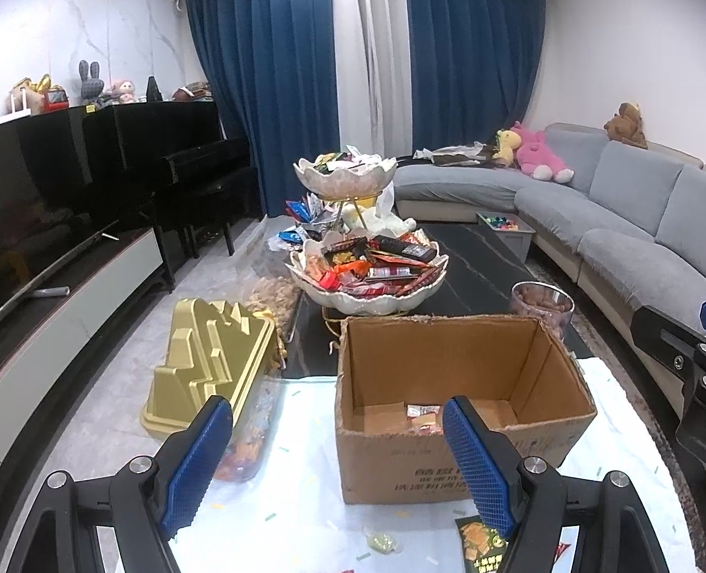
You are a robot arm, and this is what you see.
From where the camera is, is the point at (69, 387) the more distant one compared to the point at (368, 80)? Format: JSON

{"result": false}

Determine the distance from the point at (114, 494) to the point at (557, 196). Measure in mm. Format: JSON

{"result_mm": 1932}

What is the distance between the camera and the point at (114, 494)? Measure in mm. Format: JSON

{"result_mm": 51}

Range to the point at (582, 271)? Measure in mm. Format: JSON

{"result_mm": 1131}

